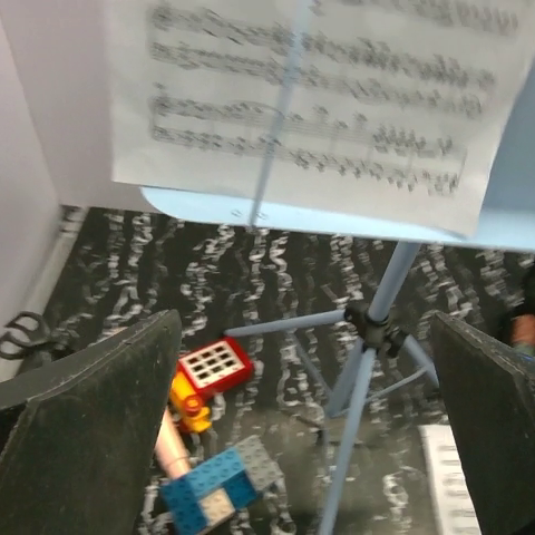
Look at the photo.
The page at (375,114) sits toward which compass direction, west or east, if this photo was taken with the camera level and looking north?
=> East.
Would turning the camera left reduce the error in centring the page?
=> No.
